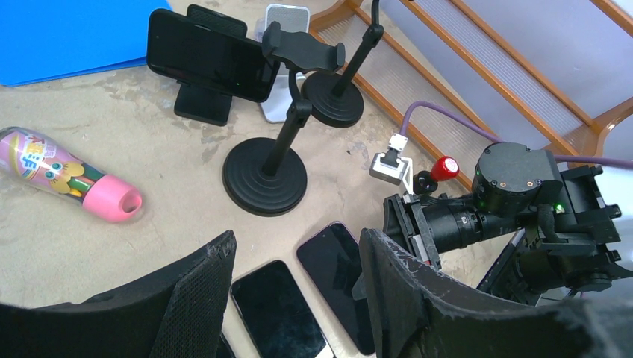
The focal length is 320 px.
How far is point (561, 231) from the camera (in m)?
0.32
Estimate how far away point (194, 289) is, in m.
0.10
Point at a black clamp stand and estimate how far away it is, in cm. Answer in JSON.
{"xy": [264, 175], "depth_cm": 41.3}
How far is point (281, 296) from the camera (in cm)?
35.9
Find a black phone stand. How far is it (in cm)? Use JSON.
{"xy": [203, 104], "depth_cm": 43.4}
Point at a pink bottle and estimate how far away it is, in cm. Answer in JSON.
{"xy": [36, 160], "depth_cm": 29.4}
